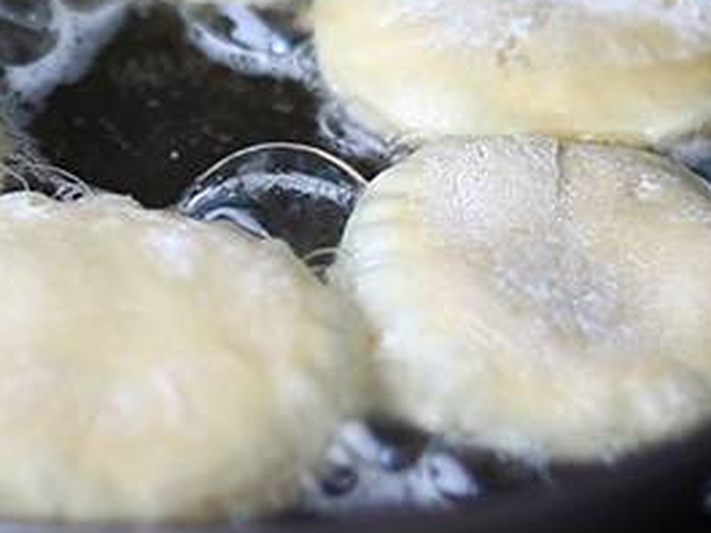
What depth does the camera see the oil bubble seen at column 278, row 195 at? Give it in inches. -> ~17 inches
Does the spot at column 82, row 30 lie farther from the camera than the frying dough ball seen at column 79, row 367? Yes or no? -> Yes
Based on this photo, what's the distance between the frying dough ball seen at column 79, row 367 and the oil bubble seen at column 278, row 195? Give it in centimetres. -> ~6 centimetres
